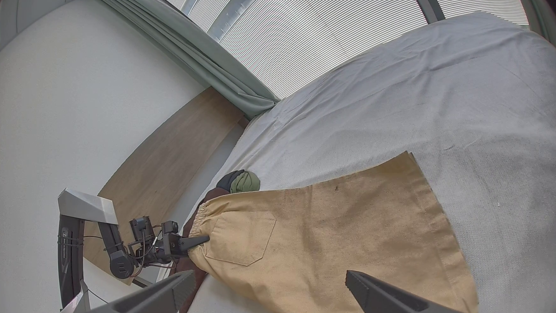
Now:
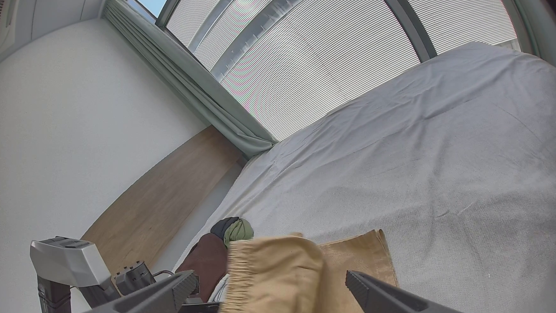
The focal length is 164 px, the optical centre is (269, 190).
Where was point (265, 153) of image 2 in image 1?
[268, 112]
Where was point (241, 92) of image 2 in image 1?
[240, 50]
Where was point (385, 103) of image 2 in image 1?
[391, 58]
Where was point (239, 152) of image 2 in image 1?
[240, 113]
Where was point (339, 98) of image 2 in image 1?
[343, 54]
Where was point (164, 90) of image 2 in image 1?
[160, 55]
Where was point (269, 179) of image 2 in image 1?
[273, 133]
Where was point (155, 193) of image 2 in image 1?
[158, 157]
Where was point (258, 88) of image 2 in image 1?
[258, 45]
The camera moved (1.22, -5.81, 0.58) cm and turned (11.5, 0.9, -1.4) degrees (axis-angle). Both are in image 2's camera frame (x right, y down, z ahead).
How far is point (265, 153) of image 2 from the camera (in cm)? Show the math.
In image 1: (268, 112)
Lens distortion: small
Corrected for the turn = (268, 112) rotated by (-11.5, -0.9, 1.4) degrees = (267, 149)
Parallax in y = 149 − 153 = -4 px, too small to triangulate
Depth by eye ≈ 126.2 cm
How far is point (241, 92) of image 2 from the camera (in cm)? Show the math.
In image 1: (240, 50)
Lens distortion: too large to triangulate
Depth by eye ≈ 117.6 cm
